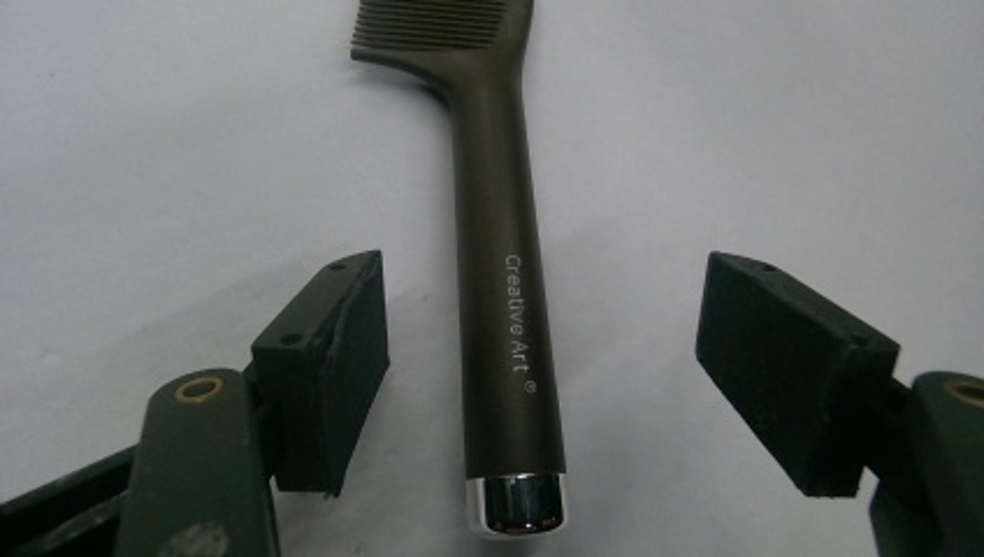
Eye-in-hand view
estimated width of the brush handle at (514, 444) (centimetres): 1.8
